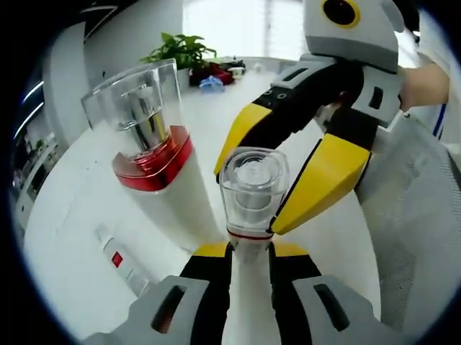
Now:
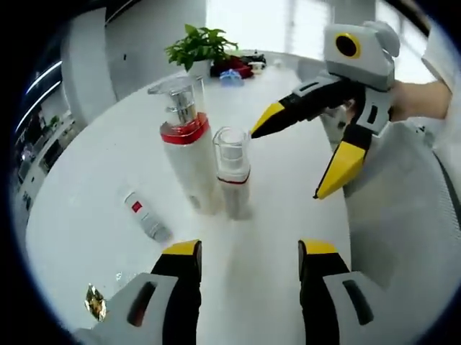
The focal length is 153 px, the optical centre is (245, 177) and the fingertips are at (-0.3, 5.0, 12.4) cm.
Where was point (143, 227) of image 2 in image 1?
[130, 287]
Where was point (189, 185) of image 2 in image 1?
[177, 235]
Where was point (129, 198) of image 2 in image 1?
[108, 247]
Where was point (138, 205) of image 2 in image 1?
[118, 258]
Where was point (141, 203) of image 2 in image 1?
[122, 255]
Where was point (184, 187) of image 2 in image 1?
[170, 237]
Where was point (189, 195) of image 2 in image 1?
[180, 246]
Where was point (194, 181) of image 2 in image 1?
[182, 235]
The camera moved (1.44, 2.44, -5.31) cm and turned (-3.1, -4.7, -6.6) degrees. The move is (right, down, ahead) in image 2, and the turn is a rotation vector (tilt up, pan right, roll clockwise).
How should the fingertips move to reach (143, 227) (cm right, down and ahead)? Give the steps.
Match in image 1: (130, 287)
Lens distortion: too large to triangulate
Depth by eye: about 15.6 cm
Right of the camera: about -13.1 cm
Down from the camera: about 6.5 cm
From the fingertips = (right, down, depth) - fingertips = (-13.1, 6.5, 15.6) - (-0.3, 5.0, 12.4) = (-12.8, 1.5, 3.2) cm
Between the fingers? no
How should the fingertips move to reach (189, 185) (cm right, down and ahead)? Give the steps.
Match in image 1: (177, 235)
Lens distortion: too large to triangulate
Depth by eye: about 15.3 cm
Right of the camera: about -5.9 cm
Down from the camera: about 0.8 cm
From the fingertips = (right, down, depth) - fingertips = (-5.9, 0.8, 15.3) - (-0.3, 5.0, 12.4) = (-5.6, -4.2, 2.9) cm
Between the fingers? no
